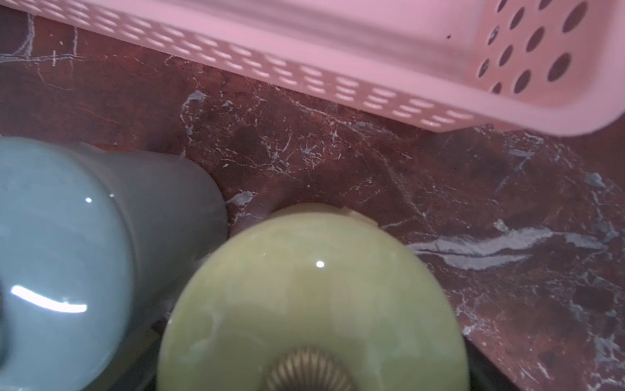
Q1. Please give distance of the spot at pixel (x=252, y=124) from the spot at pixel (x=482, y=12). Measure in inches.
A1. 5.6 in

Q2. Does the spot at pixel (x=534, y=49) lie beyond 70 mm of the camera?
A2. yes

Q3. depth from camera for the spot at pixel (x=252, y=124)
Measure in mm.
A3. 160 mm

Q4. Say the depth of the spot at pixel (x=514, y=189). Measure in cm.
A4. 15.4 cm

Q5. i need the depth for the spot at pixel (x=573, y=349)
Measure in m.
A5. 0.160 m

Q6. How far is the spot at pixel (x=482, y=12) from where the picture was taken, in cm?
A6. 14.3 cm

